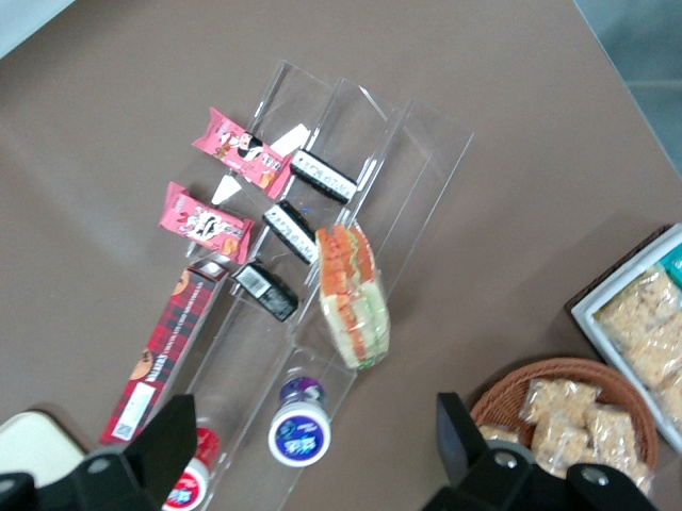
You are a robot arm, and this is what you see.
What distance separates the blue-lidded cup at <299, 434> from the camera?
a) 368 mm
b) 783 mm
c) 3548 mm
d) 1666 mm
a
What distance separates the sandwich at <352, 293> from the camera?
a) 679 mm
b) 1378 mm
c) 334 mm
d) 165 mm
c
Should you shift left or right to be lined up with the sandwich at <352, 293>?
a) right
b) left
a
need to line the fingers up with the blue-lidded cup at <299, 434>, which way, left or right?
a) left
b) right
a
Seen from my wrist camera, is the blue-lidded cup at <299, 434> above or below my line, and how far?
a) 134 mm up
b) 134 mm down
b
